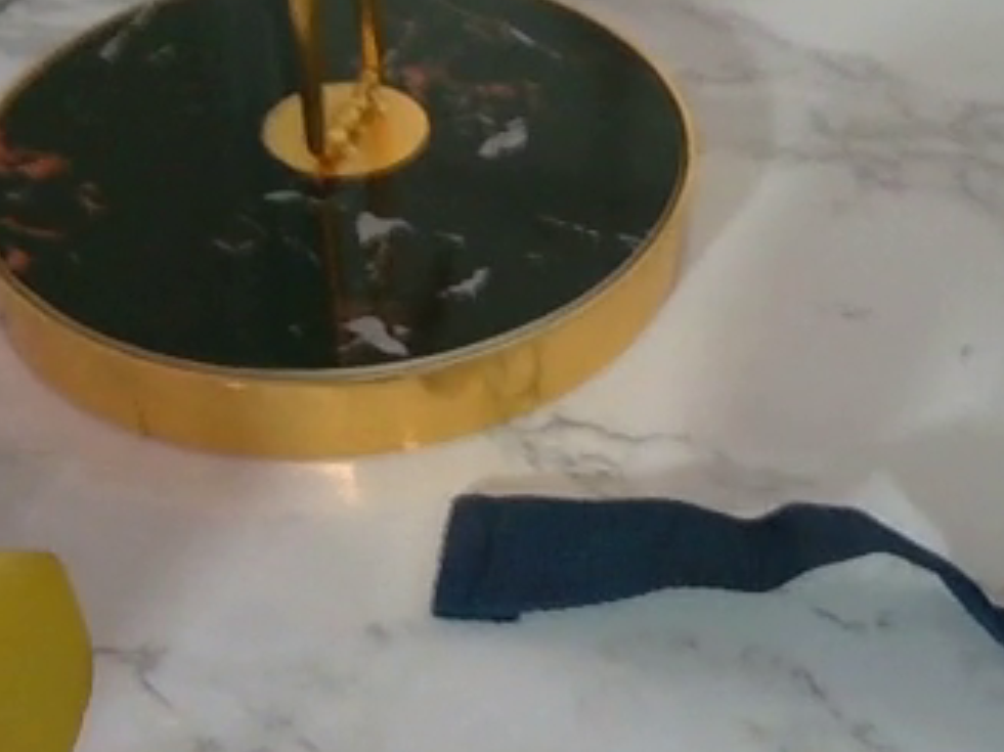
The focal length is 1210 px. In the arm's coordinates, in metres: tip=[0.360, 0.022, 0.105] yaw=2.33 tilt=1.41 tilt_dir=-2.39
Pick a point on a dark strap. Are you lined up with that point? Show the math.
Dark strap: pixel (520, 557)
Going straight down, the gripper lands: below the image
Offset right in the image ≈ -0.021 m
Offset up in the image ≈ 0.072 m
Image right, in the arm's axes = (cos(yaw), sin(yaw)) = (cos(2.33), sin(2.33)) = (-0.688, 0.725)
Image up, in the arm's axes = (-sin(yaw), cos(yaw)) = (-0.725, -0.688)
Move = offset right · image right + offset up · image up = -0.021 · (-0.688, 0.725) + 0.072 · (-0.725, -0.688) = (-0.038, -0.065) m
Target = tip + move = (0.360, 0.022) + (-0.038, -0.065) = (0.322, -0.043) m
Length of the move = √((-0.038)² + (-0.065)²) = 0.075 m
Lined up (within 0.02 m)? 0.075 ≥ 0.02, so no
